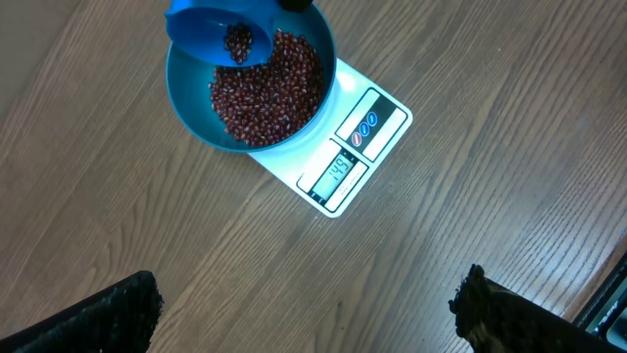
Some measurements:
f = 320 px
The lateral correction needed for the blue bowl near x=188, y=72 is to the left.
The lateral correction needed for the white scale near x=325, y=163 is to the right.
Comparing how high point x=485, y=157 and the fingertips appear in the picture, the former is higher.
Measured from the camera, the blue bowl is 33.2 cm away.
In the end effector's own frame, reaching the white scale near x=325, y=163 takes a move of 1.2 cm to the right, 7.4 cm down and 26.4 cm forward.
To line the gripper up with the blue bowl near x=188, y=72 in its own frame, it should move 13.3 cm to the left and 2.5 cm up.
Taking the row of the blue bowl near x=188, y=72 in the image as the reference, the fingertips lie below it.
